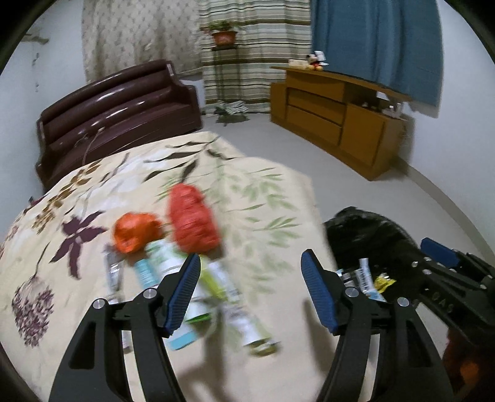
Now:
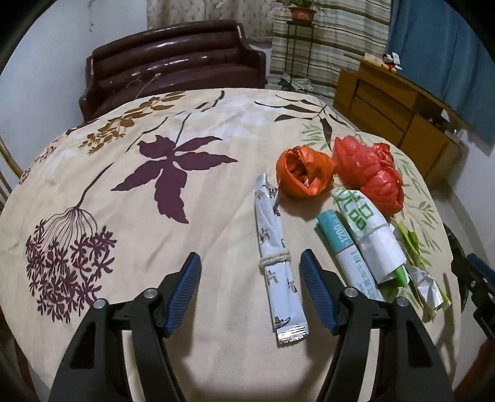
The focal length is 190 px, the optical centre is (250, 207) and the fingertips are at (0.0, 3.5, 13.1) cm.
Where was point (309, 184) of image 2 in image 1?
[127, 244]
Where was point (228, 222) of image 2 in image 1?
[97, 276]
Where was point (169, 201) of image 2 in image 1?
[74, 266]
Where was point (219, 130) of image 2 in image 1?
[104, 204]
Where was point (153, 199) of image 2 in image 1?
[67, 266]
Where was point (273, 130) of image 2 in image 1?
[137, 192]
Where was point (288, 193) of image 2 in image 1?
[120, 251]
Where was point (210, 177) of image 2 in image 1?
[92, 246]
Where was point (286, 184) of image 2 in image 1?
[117, 246]
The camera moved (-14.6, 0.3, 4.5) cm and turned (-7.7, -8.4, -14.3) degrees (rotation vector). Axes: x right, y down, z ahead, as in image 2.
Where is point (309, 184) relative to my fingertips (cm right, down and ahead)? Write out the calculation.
In image 1: (127, 244)
Lens distortion: too large to triangulate
Depth ≈ 13.7 cm
Right of the camera ≈ 4.4 cm
Down from the camera ≈ -1.7 cm
From the fingertips = (right, down, depth) - fingertips = (4.4, -1.7, 13.7) - (0.0, 3.5, 13.1) = (4.4, -5.2, 0.6) cm
Is that point where the fingertips would close? no
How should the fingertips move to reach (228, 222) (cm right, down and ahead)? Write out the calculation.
In image 1: (97, 276)
Lens distortion: too large to triangulate
Depth ≈ 14.1 cm
Right of the camera = (x - centre x) * depth / focal length = (228 - 250) * 14.1 / 190 = -1.6 cm
Down from the camera = (y - centre y) * depth / focal length = (222 - 207) * 14.1 / 190 = 1.1 cm
From the fingertips = (right, down, depth) - fingertips = (-1.6, 1.1, 14.1) - (0.0, 3.5, 13.1) = (-1.6, -2.4, 1.0) cm
Is that point where the fingertips would close? no
